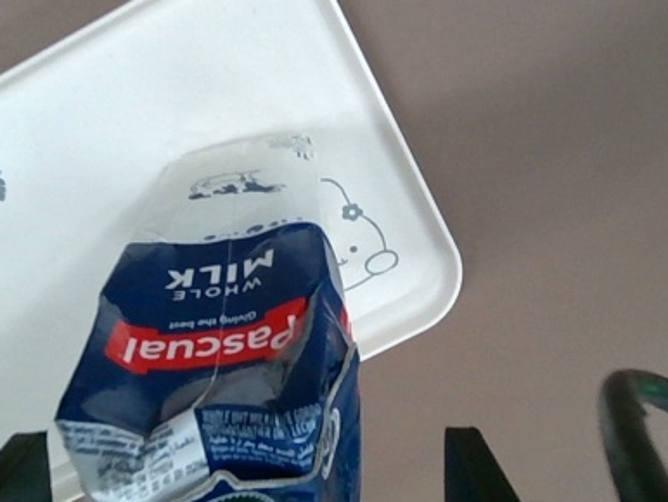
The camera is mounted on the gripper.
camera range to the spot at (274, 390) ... 15.8 cm
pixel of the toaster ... not in frame
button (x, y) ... not in view
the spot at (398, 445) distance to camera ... 40.5 cm
